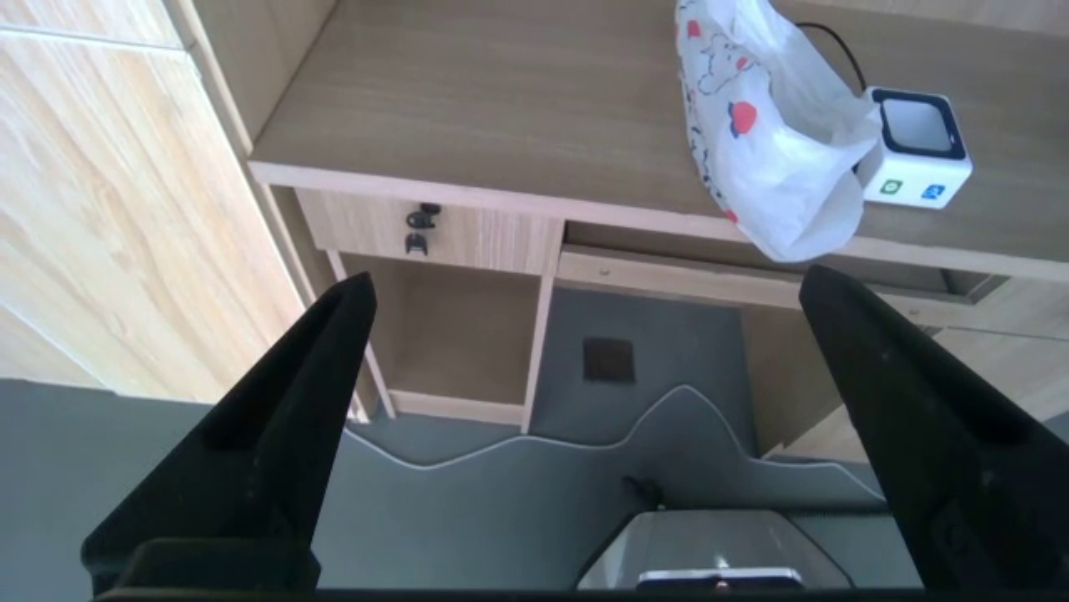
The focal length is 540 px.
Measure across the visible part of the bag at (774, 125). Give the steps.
Actual size ≈ 17.6 cm
Endpoints: (688, 137), (877, 112)
Size in the image = √((877 - 688)² + (137 - 112)²) = 191 px
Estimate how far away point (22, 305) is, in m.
0.749
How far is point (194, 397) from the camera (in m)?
0.956
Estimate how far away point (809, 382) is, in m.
0.932
